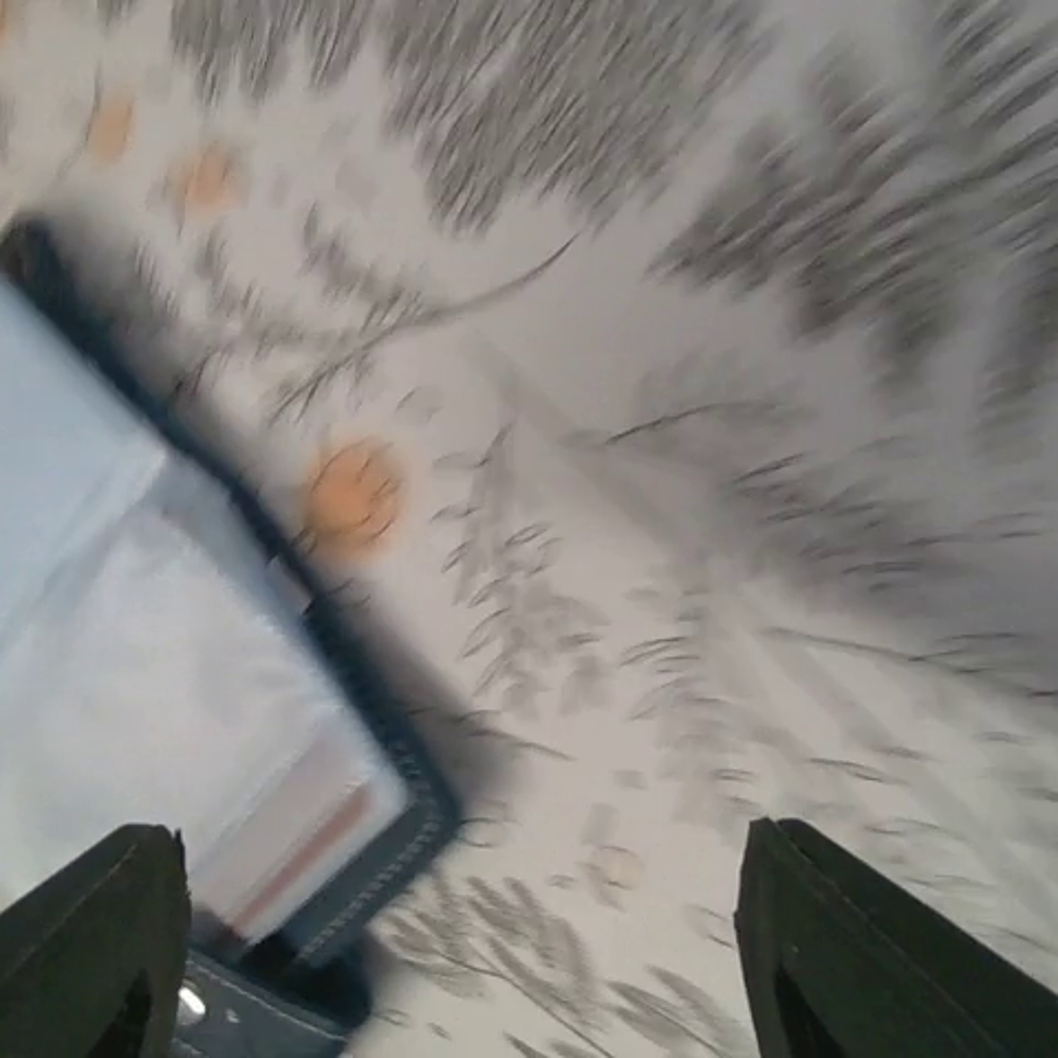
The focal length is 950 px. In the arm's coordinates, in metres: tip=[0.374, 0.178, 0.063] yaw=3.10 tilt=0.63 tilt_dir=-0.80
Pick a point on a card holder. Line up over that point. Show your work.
Card holder: at (283, 1001)
Where the gripper would land: (640, 756)
Offset right in the image ≈ -0.058 m
Offset up in the image ≈ -0.045 m
Image right, in the arm's axes = (cos(yaw), sin(yaw)) = (cos(3.10), sin(3.10)) = (-0.999, 0.042)
Image up, in the arm's axes = (-sin(yaw), cos(yaw)) = (-0.042, -0.999)
Move = offset right × image right + offset up × image up = -0.058 × (-0.999, 0.042) + (-0.045) × (-0.042, -0.999) = (0.060, 0.043) m
Target = tip + move = (0.374, 0.178) + (0.060, 0.043) = (0.434, 0.221) m
Length of the move = √(0.060² + 0.043²) = 0.074 m
Lined up already (within 0.02 m)? 0.074 ≥ 0.02, so no
